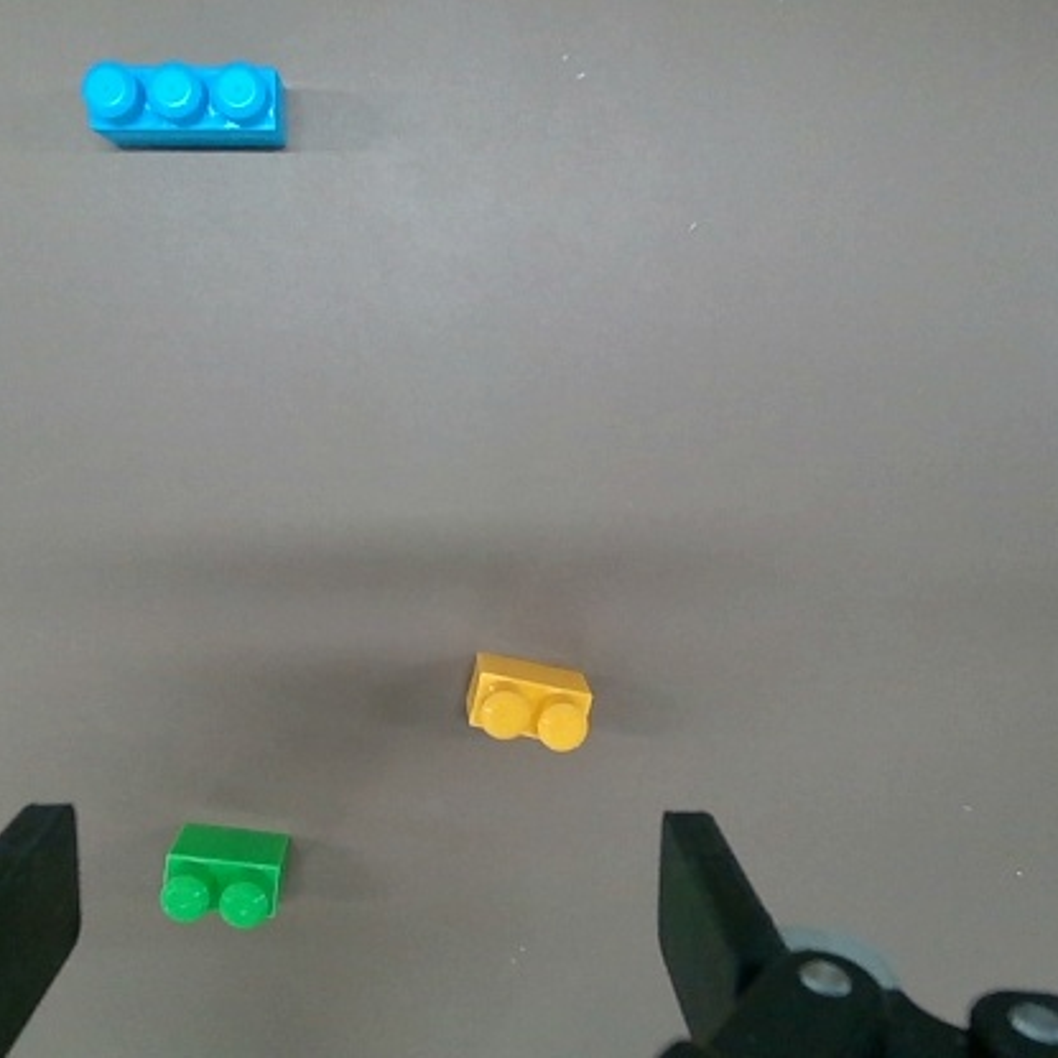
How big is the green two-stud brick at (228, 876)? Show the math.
True size ≈ 6.5 cm
Endpoints: (163, 869), (282, 883)
Size in pixels = sqrt((282 - 163)^2 + (883 - 869)^2) = 120 px
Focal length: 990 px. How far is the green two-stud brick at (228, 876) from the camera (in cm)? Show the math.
Distance = focal length * true size / size in pixels = 990 * 6.5 / 120 = 53.6 cm
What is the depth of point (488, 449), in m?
0.552
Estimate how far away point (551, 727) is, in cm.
52.2
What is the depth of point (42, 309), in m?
0.539
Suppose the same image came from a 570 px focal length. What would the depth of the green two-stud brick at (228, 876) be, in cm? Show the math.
Distance = focal length * true size / size in pixels = 570 * 6.5 / 120 = 30.9 cm
